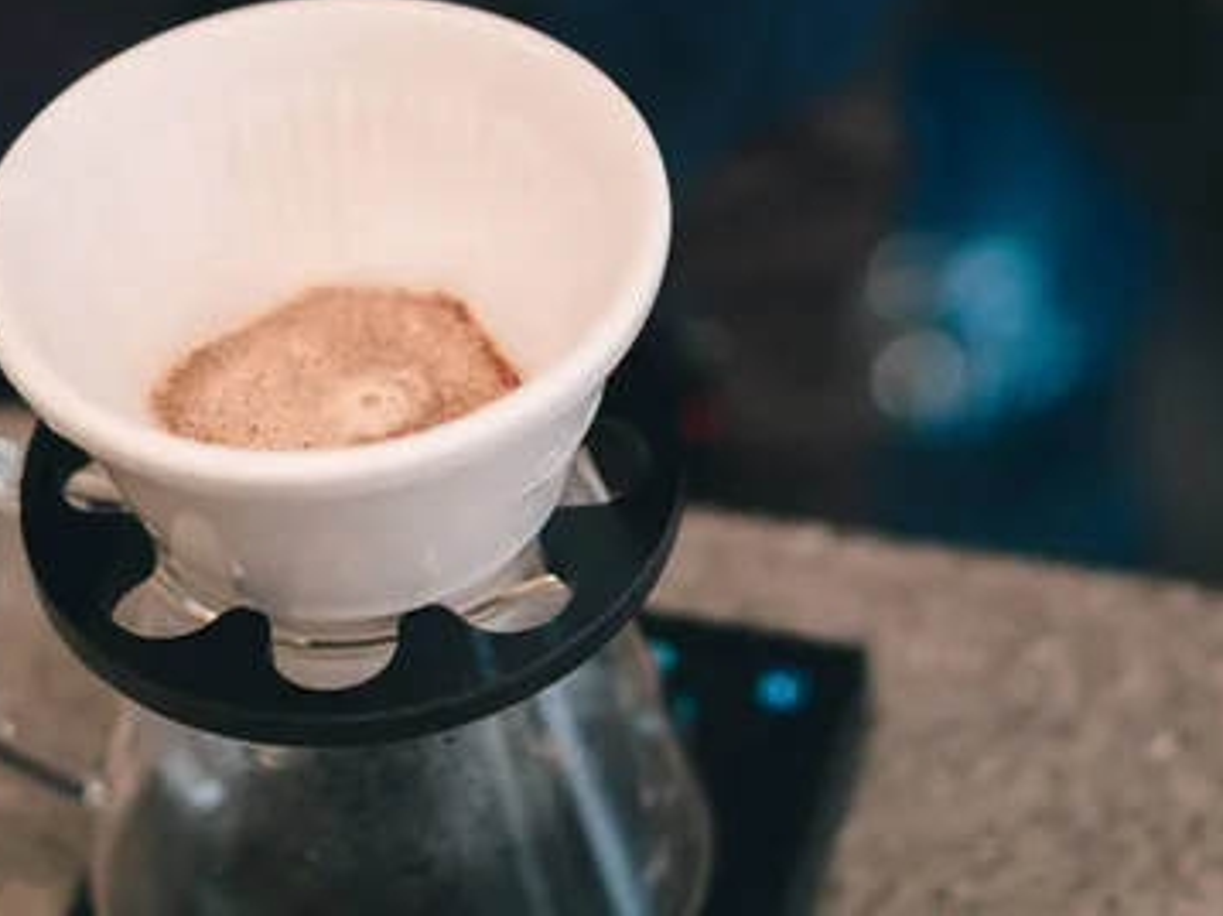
How far from the camera would you say the stand's circular base is, in cm? Roughly is fine.
Approximately 60 centimetres
what's the real distance the white ceramic coffee dripper at pixel (309, 210) to the stand's circular base at pixel (425, 637)
Report lengths in cm. Roughly is fine.
Approximately 9 centimetres
Could you estimate how far pixel (302, 688) is from the camera, in cm? Roughly is fine.
Approximately 60 centimetres
please estimate depth for pixel (466, 353)
Report lengths in cm. Roughly is fine.
Approximately 62 centimetres
Is the white ceramic coffee dripper in excess of 100 centimetres from the lens? Reply YES or NO.
NO
If you measured straight from pixel (329, 309) to pixel (466, 353) with a ruler, what would you get, in cm? Roughly is fine.
Approximately 3 centimetres
Let me know the depth of pixel (329, 309). Report lengths in cm. Roughly is fine.
Approximately 63 centimetres
